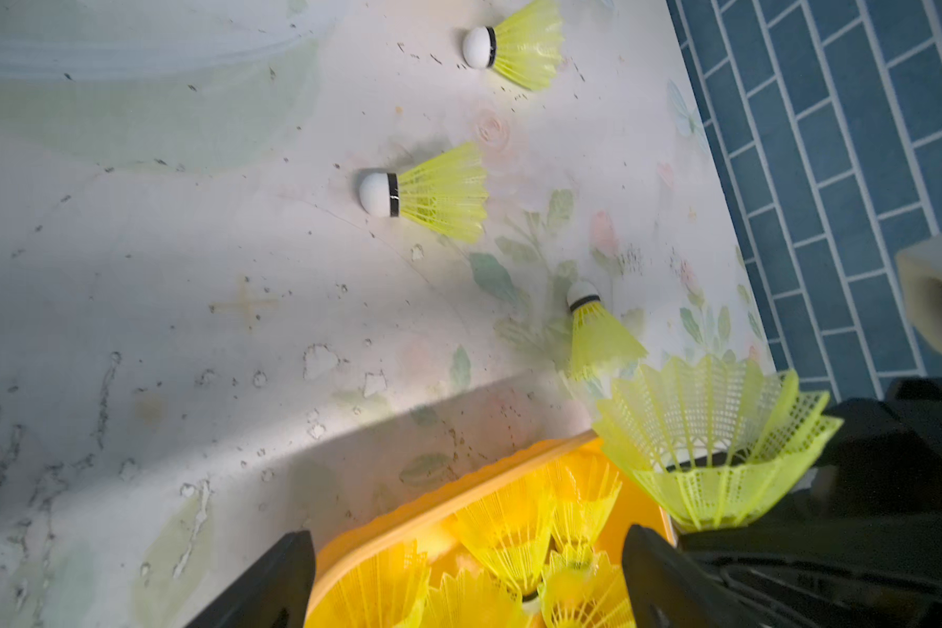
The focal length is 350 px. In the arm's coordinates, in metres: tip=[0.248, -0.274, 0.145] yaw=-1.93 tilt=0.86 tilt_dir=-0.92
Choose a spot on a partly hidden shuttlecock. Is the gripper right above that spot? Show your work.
Partly hidden shuttlecock: pixel (515, 48)
Going straight down, the gripper lands at: (347, 474)
Offset right in the picture ≈ 0.105 m
Offset up in the picture ≈ 0.314 m
Picture right, in the arm's axes = (cos(yaw), sin(yaw)) = (cos(-1.93), sin(-1.93)) = (-0.352, -0.936)
Picture up, in the arm's axes = (-sin(yaw), cos(yaw)) = (0.936, -0.352)
Move = offset right × picture right + offset up × picture up = 0.105 × (-0.352, -0.936) + 0.314 × (0.936, -0.352) = (0.257, -0.209) m
New position = tip + move = (0.248, -0.274) + (0.257, -0.209) = (0.505, -0.483) m
Length of the move = √(0.257² + (-0.209)²) = 0.331 m
Lined up (within 0.02 m)? 0.331 ≥ 0.02, so no
